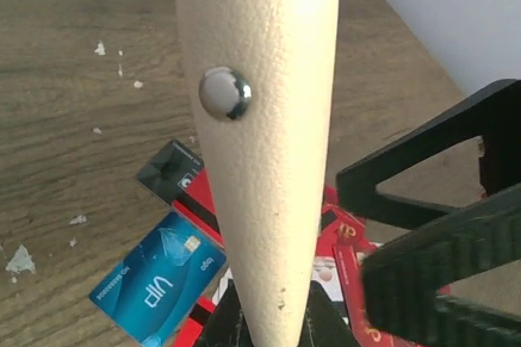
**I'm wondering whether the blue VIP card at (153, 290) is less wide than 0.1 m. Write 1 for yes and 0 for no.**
1

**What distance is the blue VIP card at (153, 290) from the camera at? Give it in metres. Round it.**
0.30

